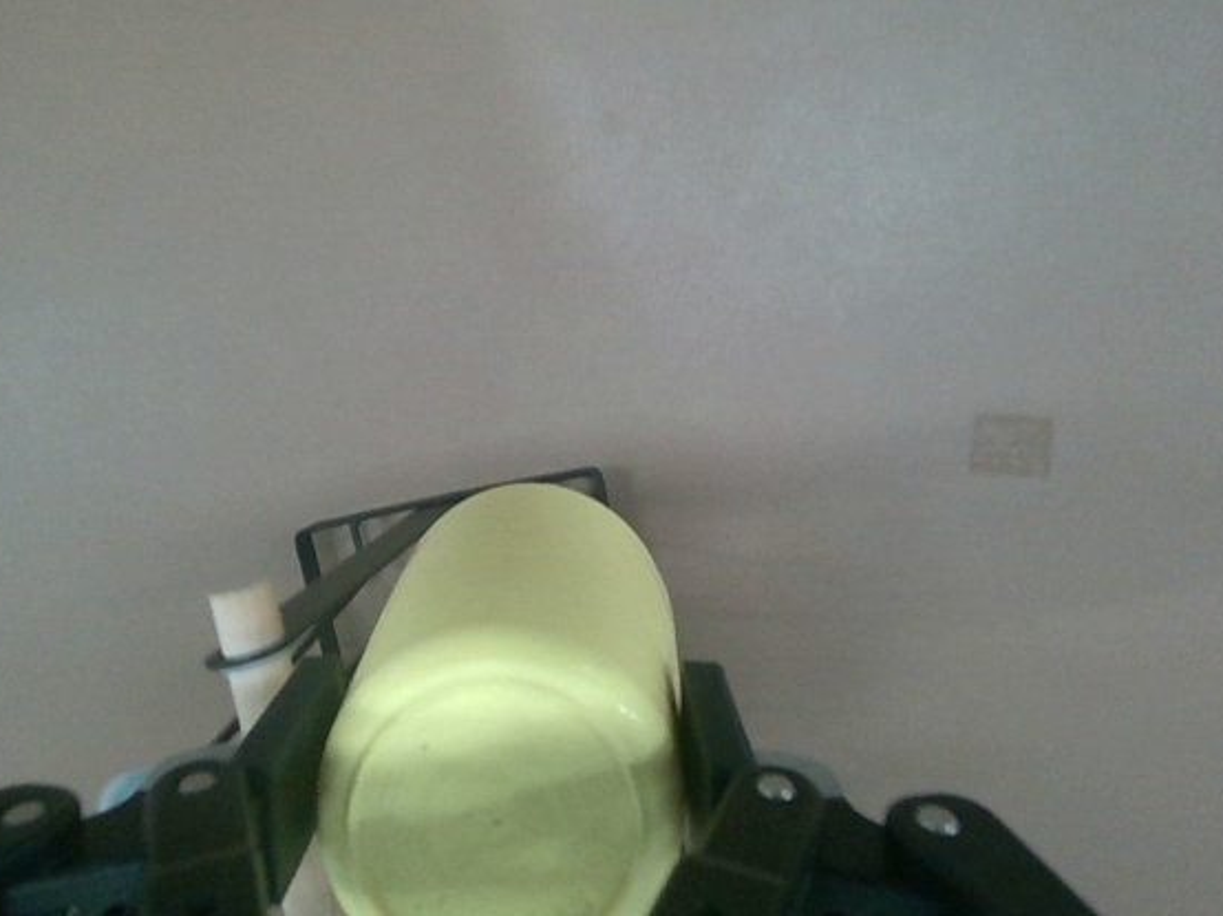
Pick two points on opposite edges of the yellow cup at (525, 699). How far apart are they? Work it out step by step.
True size ~ 5.3 cm
Edge pixels: (345, 699), (681, 699)
Size in the image = 681 - 345 = 336 px
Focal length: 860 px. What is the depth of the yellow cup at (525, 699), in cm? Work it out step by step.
Depth = focal length * true size / size in the image = 860 * 5.3 / 336 = 13.6 cm
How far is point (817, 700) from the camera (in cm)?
34.6
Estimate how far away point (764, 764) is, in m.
0.12
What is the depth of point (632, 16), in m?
0.34
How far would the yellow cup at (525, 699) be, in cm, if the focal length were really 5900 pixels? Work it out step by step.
Depth = focal length * true size / size in the image = 5900 * 5.3 / 336 = 93.1 cm
